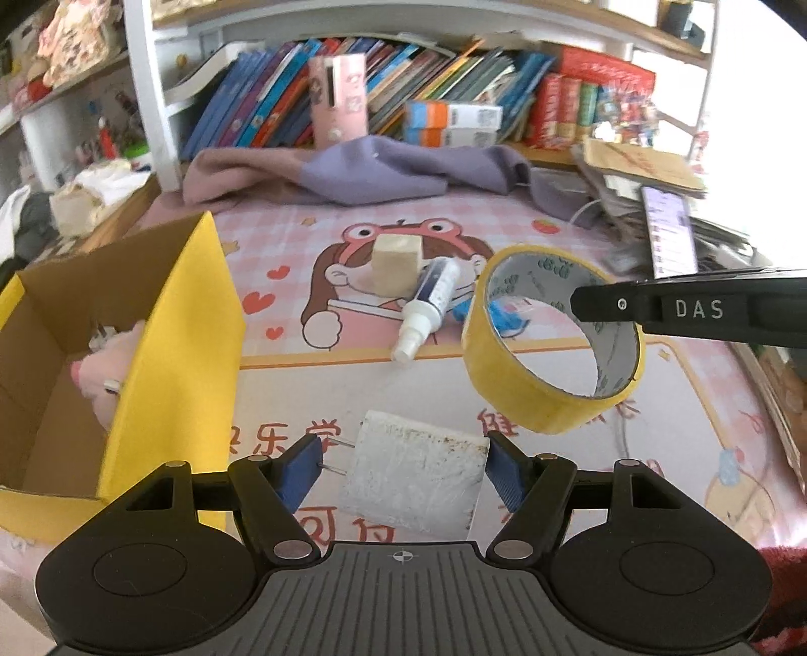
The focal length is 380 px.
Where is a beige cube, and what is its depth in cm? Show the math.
Pixel: (396, 263)
Edges: (394, 299), (397, 234)
Size in pixels = √((397 − 394)² + (299 − 234)²) = 65 px
Actual size ≈ 5.8 cm
Depth = focal length × actual size ÷ size in pixels = 380 × 5.8 ÷ 65 = 33.9 cm
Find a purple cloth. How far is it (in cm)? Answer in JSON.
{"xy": [379, 172], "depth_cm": 44.3}
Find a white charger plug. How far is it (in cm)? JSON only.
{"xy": [414, 480], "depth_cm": 12.3}
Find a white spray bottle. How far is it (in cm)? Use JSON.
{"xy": [429, 308], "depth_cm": 28.9}
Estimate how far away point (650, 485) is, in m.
0.074
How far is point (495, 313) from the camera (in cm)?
30.1
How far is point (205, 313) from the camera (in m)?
0.219
